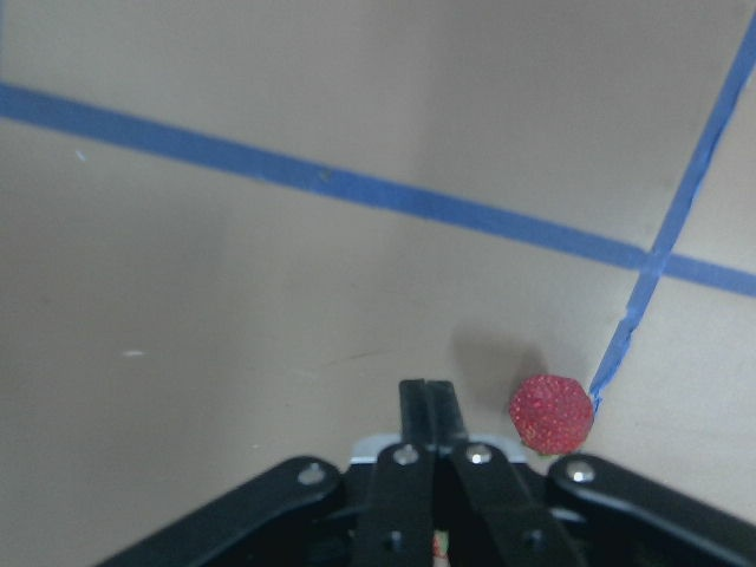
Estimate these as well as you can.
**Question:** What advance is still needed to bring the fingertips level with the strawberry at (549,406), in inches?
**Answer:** 2.4

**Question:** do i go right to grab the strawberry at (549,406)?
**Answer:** yes

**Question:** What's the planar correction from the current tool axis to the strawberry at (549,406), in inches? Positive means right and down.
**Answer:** [2.1, 1.0]

